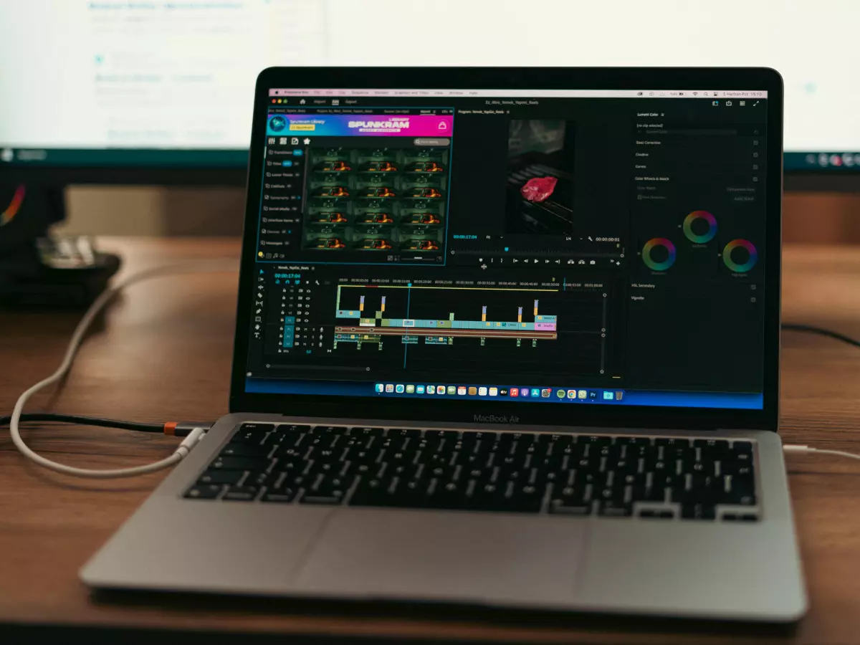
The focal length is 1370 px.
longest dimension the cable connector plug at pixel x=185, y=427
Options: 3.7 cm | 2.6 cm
2.6 cm
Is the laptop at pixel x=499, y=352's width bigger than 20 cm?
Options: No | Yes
Yes
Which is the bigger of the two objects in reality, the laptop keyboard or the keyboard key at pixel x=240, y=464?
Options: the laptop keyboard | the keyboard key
the laptop keyboard
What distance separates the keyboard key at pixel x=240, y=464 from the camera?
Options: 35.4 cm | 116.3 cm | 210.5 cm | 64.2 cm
64.2 cm
